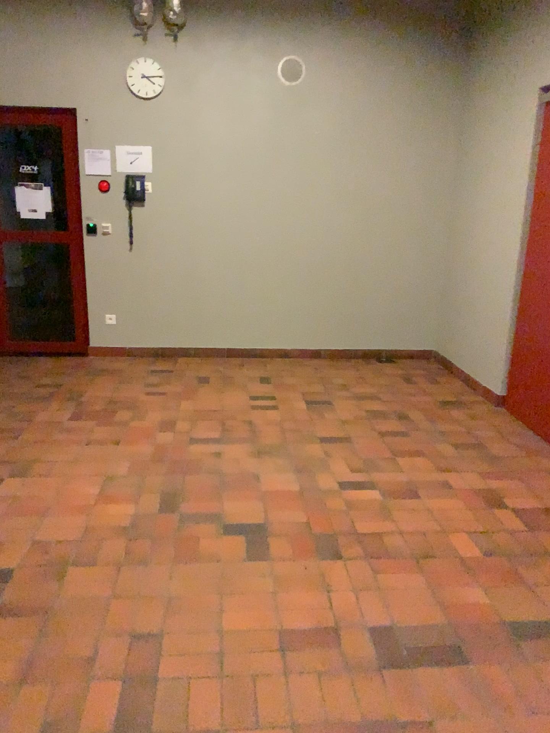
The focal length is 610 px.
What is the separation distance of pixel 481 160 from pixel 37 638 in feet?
14.9

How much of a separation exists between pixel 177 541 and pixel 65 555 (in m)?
0.46

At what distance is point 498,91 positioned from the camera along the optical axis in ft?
15.0

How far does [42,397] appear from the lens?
4.36 metres

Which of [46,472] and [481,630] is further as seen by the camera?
[46,472]

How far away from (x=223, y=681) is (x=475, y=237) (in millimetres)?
4075

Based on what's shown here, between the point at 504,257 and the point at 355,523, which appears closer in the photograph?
the point at 355,523

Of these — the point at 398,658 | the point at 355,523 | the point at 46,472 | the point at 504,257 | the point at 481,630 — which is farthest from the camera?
the point at 504,257

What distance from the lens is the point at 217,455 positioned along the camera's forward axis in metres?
3.53

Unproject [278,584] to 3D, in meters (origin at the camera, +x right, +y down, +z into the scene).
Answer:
(0.02, 0.88, 2.38)

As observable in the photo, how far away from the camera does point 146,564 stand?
2.48 meters

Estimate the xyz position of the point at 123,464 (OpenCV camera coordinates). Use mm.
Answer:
(-832, 582, 3363)

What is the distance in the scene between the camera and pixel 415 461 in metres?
3.52

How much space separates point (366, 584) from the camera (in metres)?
2.39

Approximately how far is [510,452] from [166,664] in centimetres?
252

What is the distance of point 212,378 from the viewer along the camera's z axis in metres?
4.95

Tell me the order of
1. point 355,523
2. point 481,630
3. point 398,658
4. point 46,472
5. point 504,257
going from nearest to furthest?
point 398,658 → point 481,630 → point 355,523 → point 46,472 → point 504,257

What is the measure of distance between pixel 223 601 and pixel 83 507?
975mm

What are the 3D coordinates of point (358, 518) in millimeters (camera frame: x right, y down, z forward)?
(398, 756, 2881)

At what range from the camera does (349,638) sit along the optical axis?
2.10m

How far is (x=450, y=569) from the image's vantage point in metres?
2.49

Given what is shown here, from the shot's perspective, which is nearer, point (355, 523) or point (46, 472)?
point (355, 523)

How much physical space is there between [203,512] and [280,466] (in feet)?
2.11
